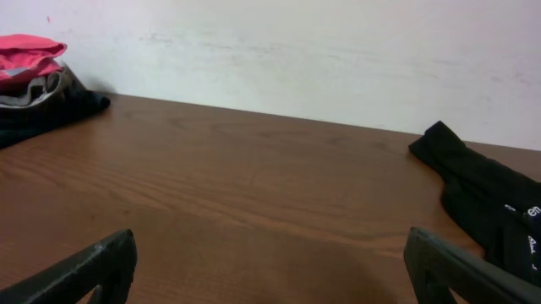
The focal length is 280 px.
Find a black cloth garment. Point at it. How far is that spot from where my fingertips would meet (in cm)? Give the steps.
Where the fingertips would meet: at (267, 251), depth ≈ 9.5 cm
Black cloth garment: at (64, 102), depth ≈ 51.6 cm
Ahead = object depth − fingertip depth = 51.6 − 9.5 = 42.1 cm
Right of the fingertips ≈ -38.6 cm
Down from the fingertips ≈ -12.6 cm
Total distance = √(ahead² + right² + down²) = √(42.1² + (-38.6)² + (-12.6)²) = 58.5 cm
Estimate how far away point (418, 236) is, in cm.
8.8
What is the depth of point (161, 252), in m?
0.292
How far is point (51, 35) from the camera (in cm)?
67.2
